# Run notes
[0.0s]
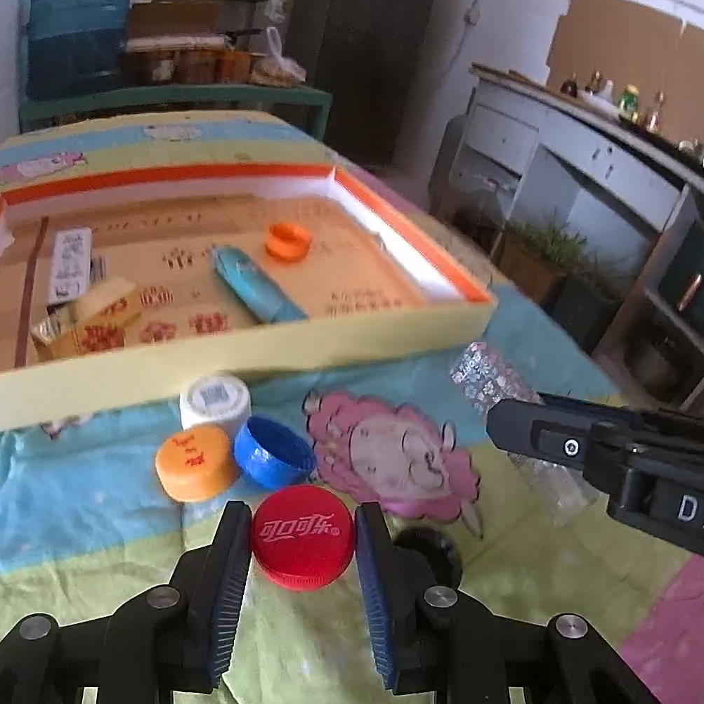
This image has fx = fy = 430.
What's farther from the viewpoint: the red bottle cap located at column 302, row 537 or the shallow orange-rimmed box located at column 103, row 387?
the shallow orange-rimmed box

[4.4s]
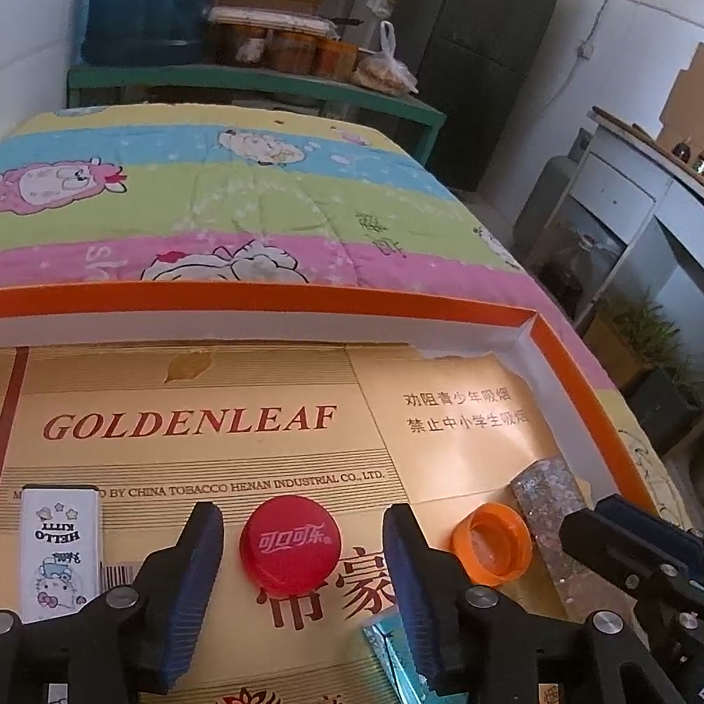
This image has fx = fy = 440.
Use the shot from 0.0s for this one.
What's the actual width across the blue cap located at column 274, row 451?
30 millimetres

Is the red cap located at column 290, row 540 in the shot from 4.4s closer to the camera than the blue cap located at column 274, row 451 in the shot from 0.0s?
yes

